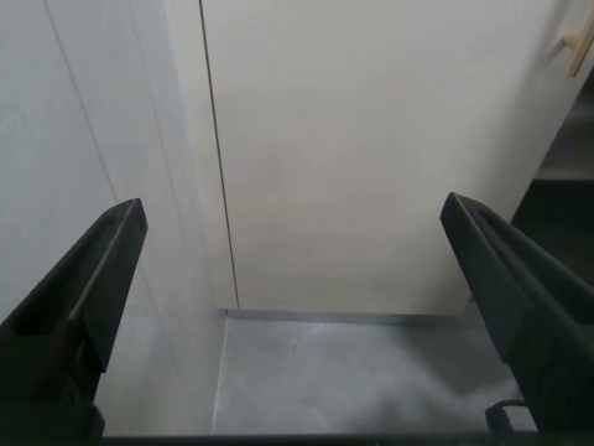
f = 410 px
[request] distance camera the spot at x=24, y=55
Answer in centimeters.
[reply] about 15.3cm
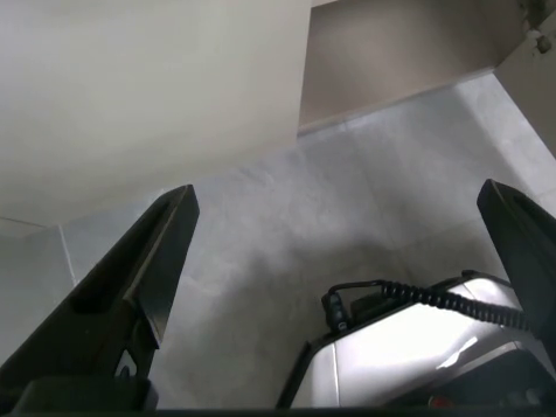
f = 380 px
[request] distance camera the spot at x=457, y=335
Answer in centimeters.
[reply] about 43.1cm
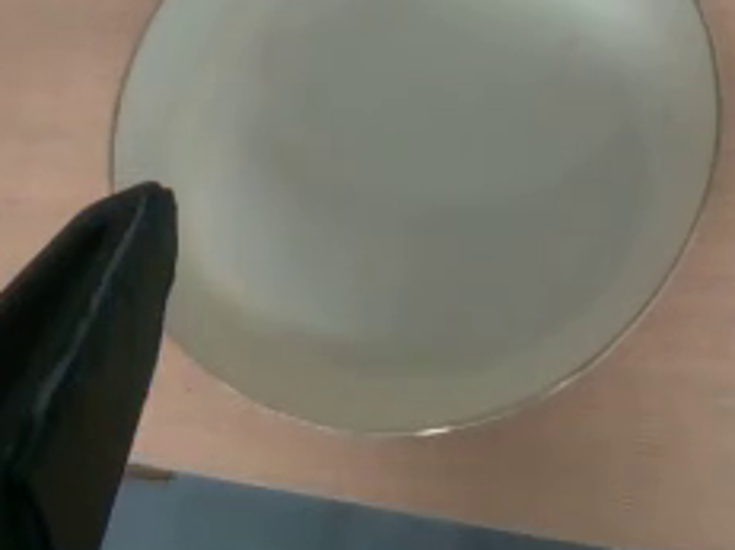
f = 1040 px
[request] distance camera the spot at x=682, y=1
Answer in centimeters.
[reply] about 23.9cm
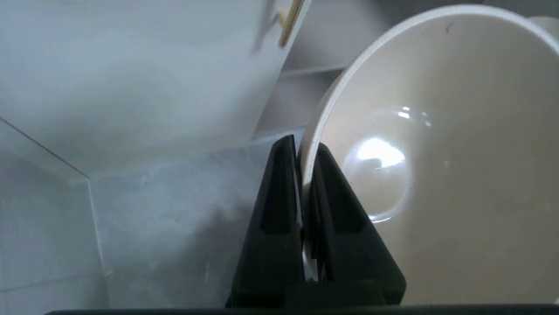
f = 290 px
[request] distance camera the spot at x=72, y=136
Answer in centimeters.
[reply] about 41.7cm
